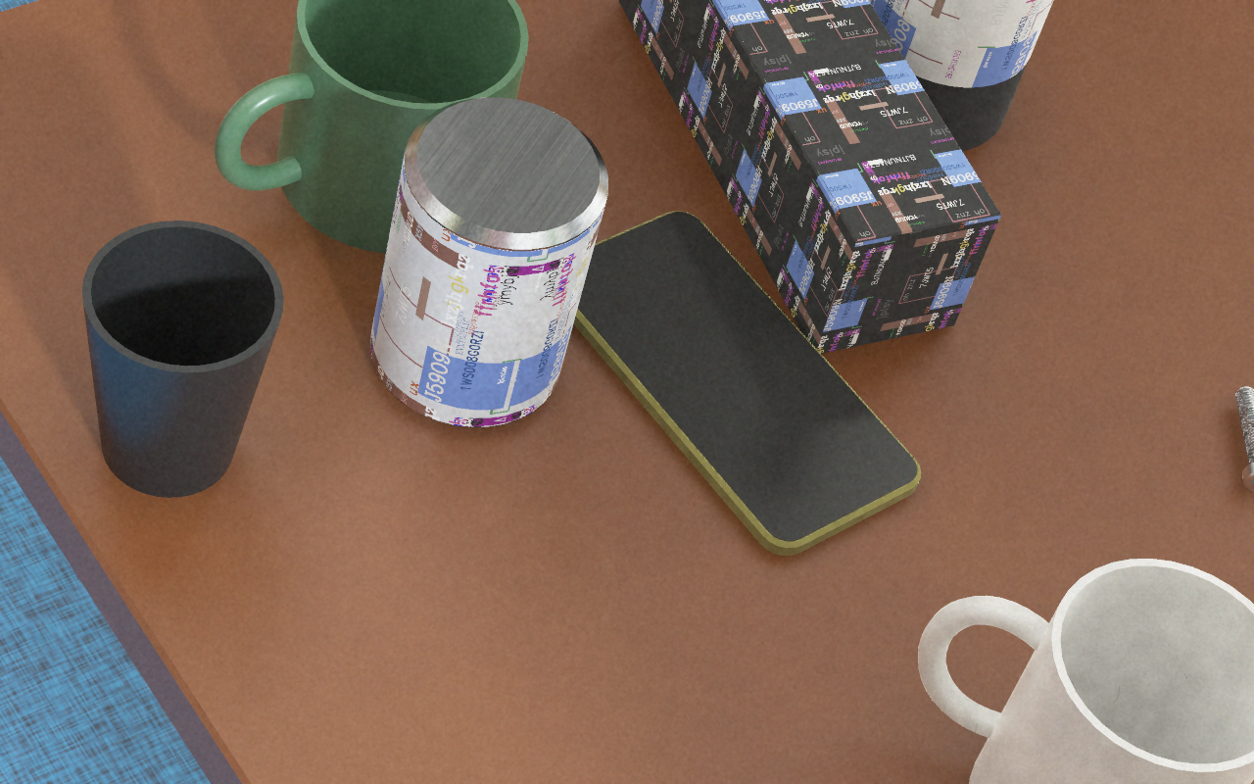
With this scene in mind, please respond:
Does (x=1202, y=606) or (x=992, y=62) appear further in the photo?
(x=992, y=62)

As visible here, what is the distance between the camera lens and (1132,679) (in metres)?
1.017

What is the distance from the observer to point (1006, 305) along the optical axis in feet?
3.840

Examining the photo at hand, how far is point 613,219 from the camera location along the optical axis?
115.9cm

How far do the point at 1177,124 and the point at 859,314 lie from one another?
8.78 inches

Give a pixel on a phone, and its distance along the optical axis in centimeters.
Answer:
(739,385), 110.5 centimeters

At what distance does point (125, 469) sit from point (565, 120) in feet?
0.664

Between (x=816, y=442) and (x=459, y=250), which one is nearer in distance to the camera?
(x=459, y=250)

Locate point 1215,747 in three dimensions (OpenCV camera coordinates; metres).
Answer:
(0.207, 0.125, 1.001)

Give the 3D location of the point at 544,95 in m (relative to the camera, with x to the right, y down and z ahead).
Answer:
(-0.035, -0.125, 1.196)

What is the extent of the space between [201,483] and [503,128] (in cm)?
16.8

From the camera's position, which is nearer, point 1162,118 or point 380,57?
point 380,57

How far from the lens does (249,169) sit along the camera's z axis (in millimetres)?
1097

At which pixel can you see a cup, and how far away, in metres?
(179, 321), 1.031 metres

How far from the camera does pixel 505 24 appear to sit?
1.116 metres

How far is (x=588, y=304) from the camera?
1117mm

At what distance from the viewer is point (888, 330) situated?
114.0 cm

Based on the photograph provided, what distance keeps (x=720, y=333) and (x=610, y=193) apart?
8.7 cm

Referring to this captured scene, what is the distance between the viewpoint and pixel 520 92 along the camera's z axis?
1195 mm
